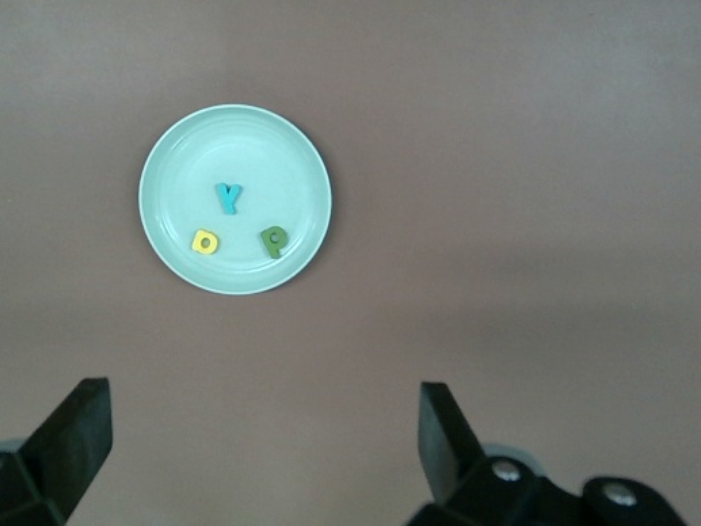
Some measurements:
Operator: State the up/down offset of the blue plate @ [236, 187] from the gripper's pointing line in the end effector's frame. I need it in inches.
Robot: up 1.2
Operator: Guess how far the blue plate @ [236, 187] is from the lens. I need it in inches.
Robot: 22.0
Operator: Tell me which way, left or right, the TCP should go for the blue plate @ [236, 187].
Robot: left
